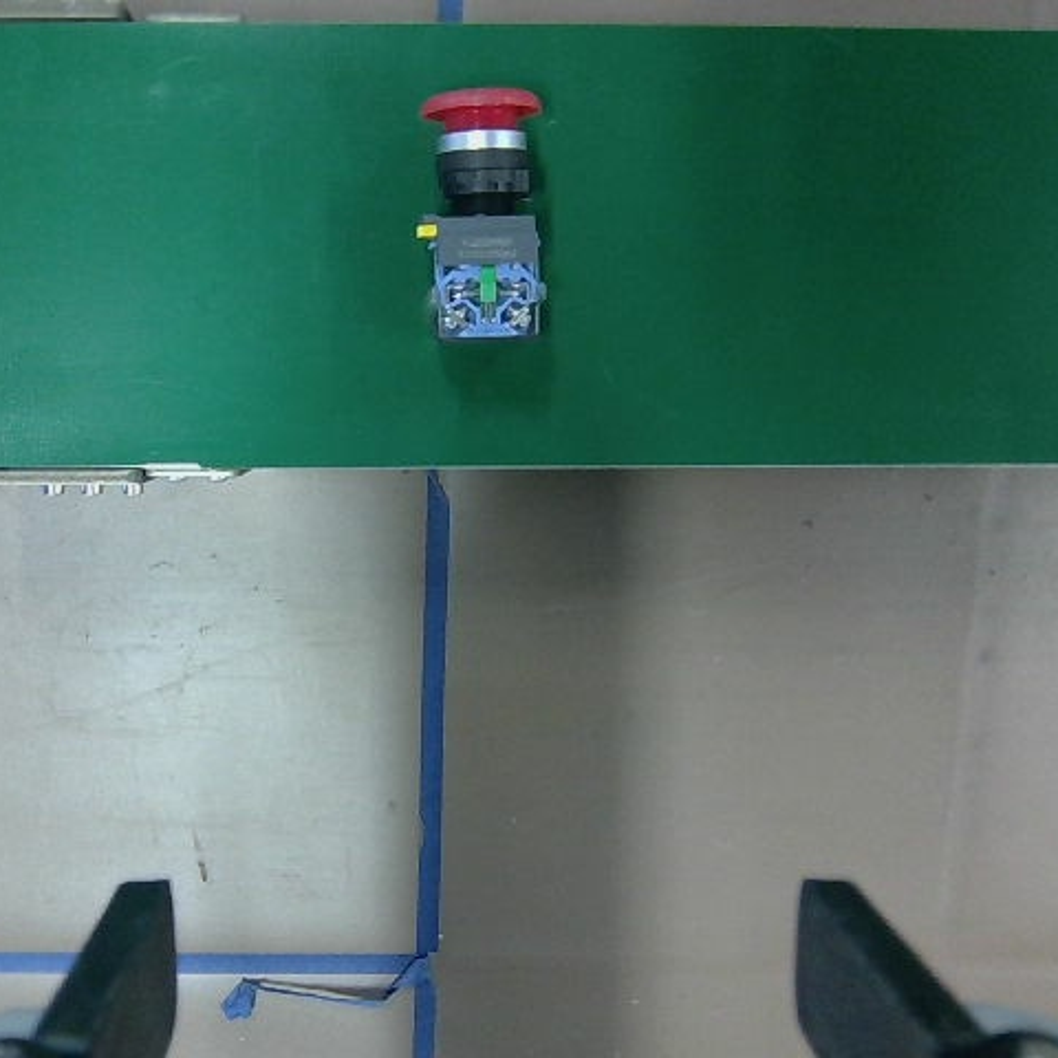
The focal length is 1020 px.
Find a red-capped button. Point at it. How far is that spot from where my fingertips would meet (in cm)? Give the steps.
Where the fingertips would meet: at (495, 899), depth ≈ 16.0 cm
Red-capped button: at (466, 109), depth ≈ 34.1 cm
Ahead = object depth - fingertip depth = 34.1 - 16.0 = 18.1 cm
Right of the fingertips ≈ 0.4 cm
Down from the fingertips ≈ -19.9 cm
Straight-line distance = √(ahead² + right² + down²) = √(18.1² + 0.4² + (-19.9)²) = 26.9 cm
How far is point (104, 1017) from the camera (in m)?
0.113
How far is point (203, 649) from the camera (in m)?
0.445
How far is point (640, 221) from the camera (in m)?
0.357
